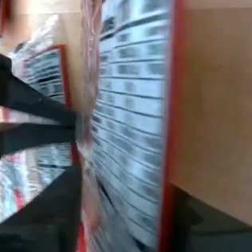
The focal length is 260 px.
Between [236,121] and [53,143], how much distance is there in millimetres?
98

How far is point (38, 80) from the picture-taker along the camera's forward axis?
178mm

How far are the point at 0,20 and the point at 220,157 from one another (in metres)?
0.214

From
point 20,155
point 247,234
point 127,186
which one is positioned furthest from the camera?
point 20,155

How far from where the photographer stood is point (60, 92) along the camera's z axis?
169 millimetres

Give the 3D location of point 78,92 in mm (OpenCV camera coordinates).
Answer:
(-31, -22, 166)

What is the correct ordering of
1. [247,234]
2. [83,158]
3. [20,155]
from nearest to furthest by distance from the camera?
[247,234] → [83,158] → [20,155]

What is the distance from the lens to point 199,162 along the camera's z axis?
0.116 meters

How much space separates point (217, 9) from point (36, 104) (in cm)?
9.9

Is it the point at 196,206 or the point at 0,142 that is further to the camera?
the point at 0,142

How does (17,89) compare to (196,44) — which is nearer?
(196,44)

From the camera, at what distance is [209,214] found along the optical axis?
2.64 inches

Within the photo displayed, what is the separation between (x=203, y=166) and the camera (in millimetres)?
115

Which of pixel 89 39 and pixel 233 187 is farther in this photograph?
pixel 89 39

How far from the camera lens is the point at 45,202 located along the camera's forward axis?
0.065 meters

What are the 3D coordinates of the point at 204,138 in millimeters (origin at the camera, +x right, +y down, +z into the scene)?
(31, 5, 113)

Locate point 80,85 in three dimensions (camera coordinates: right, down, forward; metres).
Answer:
(-0.030, -0.026, 0.164)

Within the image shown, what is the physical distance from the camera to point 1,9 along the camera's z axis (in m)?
0.214

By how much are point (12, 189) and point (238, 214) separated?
0.219 metres

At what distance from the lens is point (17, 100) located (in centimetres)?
14.0

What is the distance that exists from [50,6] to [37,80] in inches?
2.05

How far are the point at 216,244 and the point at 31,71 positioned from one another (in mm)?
171

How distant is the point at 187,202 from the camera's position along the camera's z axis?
2.85 inches
